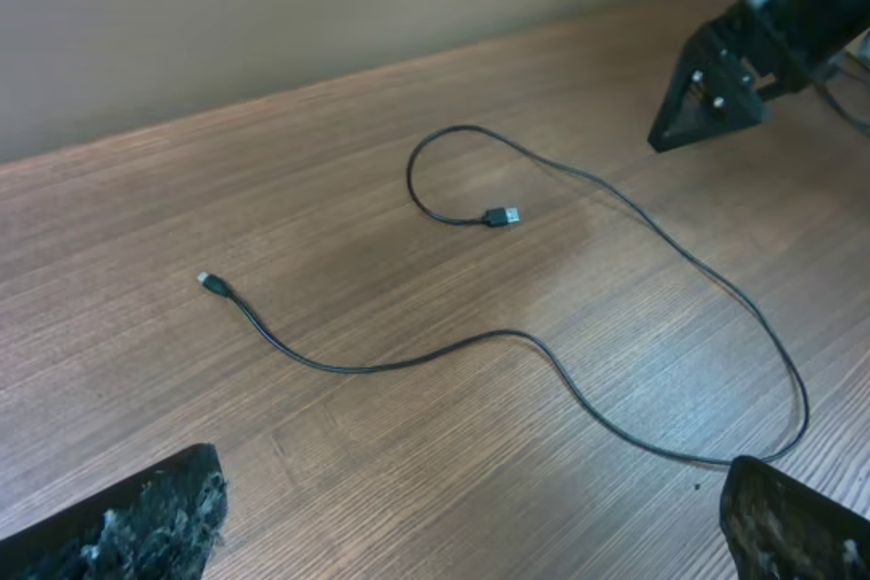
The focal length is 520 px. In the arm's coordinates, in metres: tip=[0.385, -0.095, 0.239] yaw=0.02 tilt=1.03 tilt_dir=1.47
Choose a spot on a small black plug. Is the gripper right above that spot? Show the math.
Small black plug: pixel (501, 216)
Where the gripper would land: (392, 572)
Gap right in the picture ≈ 0.070 m
Gap up in the picture ≈ 0.279 m
Picture right, in the arm's axes = (cos(yaw), sin(yaw)) = (cos(0.02), sin(0.02)) = (1.000, 0.020)
Picture up, in the arm's axes = (-sin(yaw), cos(yaw)) = (-0.020, 1.000)
Move = gap right · picture right + gap up · picture up = 0.070 · (1.000, 0.020) + 0.279 · (-0.020, 1.000) = (0.064, 0.280) m
Goal = tip + move = (0.385, -0.095) + (0.064, 0.280) = (0.449, 0.185) m
Distance to move = √(0.064² + 0.280²) = 0.287 m
Lined up (within 0.02 m)? 0.287 ≥ 0.02, so no
